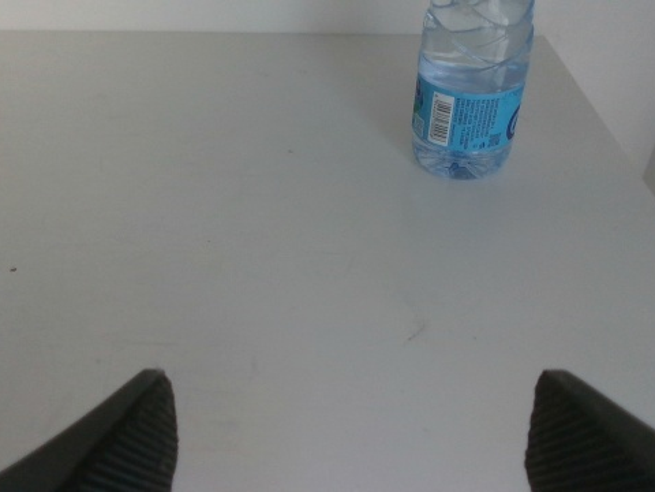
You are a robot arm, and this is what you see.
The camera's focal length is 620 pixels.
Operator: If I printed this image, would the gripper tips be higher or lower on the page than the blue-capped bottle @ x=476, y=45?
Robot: lower
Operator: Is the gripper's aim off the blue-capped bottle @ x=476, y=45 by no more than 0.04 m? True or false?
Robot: false
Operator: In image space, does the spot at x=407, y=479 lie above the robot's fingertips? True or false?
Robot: false
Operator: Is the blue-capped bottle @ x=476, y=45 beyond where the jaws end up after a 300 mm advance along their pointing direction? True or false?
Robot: false
